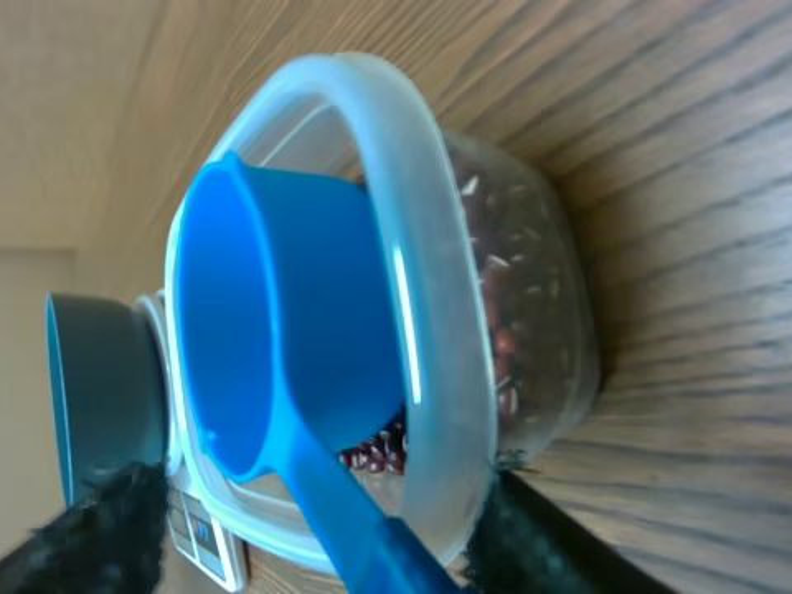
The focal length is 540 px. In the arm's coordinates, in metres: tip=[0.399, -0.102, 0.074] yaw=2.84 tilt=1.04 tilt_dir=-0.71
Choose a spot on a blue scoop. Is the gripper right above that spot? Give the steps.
Blue scoop: pixel (291, 362)
Spot straight below the gripper: (324, 491)
Gap right in the image ≈ -0.019 m
Gap up in the image ≈ 0.019 m
Image right, in the arm's axes = (cos(yaw), sin(yaw)) = (cos(2.84), sin(2.84)) = (-0.955, 0.297)
Image up, in the arm's axes = (-sin(yaw), cos(yaw)) = (-0.297, -0.955)
Move = gap right × image right + gap up × image up = -0.019 × (-0.955, 0.297) + 0.019 × (-0.297, -0.955) = (0.013, -0.024) m
Goal = tip + move = (0.399, -0.102) + (0.013, -0.024) = (0.412, -0.126) m
Length of the move = √(0.013² + (-0.024)²) = 0.027 m
Lined up (within 0.02 m)? 0.027 ≥ 0.02, so no
